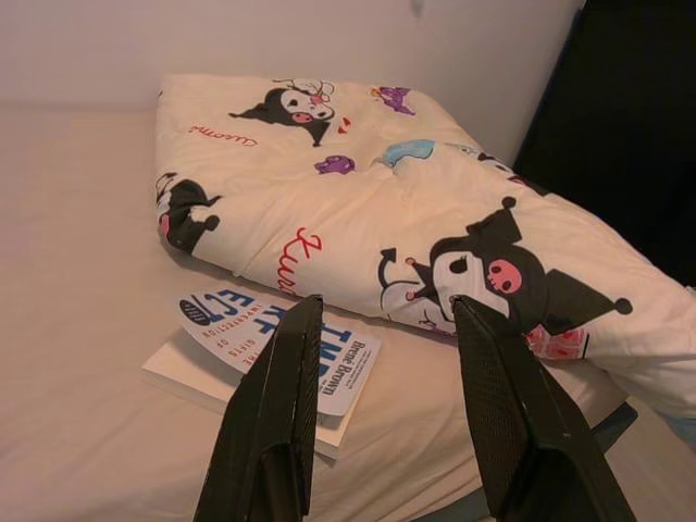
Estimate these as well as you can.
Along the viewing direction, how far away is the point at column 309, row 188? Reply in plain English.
Seen from the camera, the point at column 309, row 188 lies at a depth of 556 millimetres.
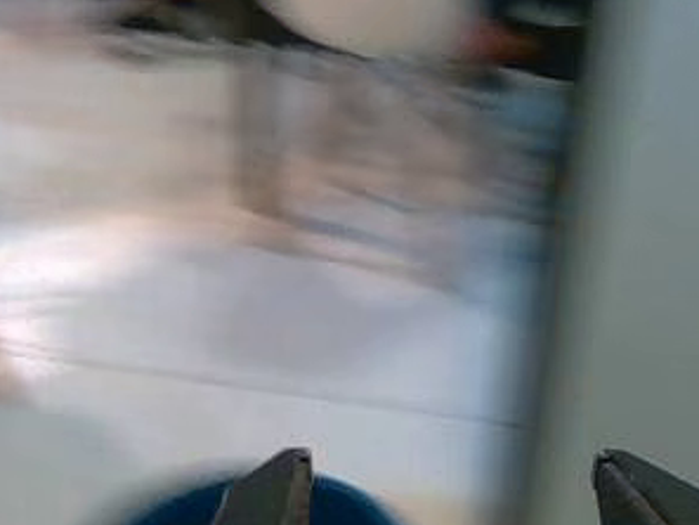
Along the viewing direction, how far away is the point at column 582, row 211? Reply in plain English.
Seen from the camera, the point at column 582, row 211 lies at a depth of 649 millimetres.
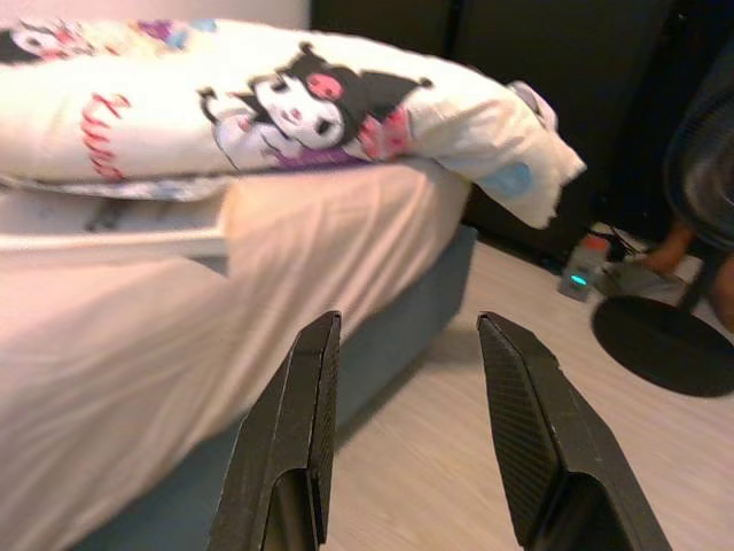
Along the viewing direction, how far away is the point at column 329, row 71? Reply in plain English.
Seen from the camera, the point at column 329, row 71 lies at a depth of 541 millimetres.
